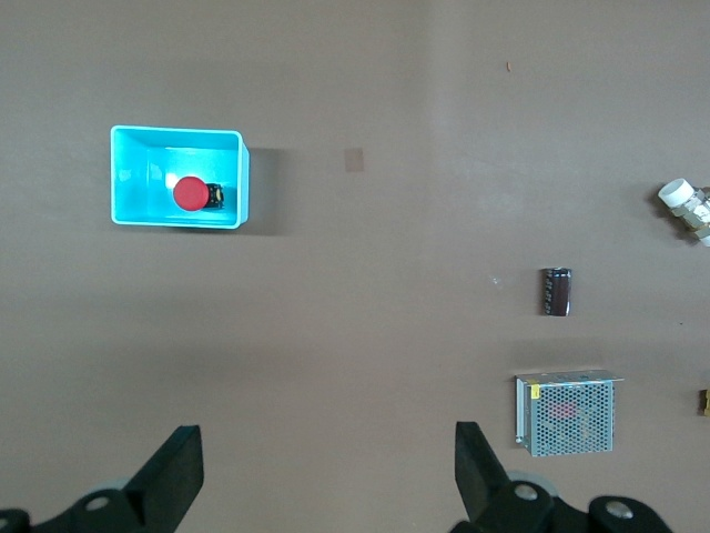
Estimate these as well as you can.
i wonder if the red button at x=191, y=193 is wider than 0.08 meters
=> No
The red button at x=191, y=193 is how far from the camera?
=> 0.471 meters or so.
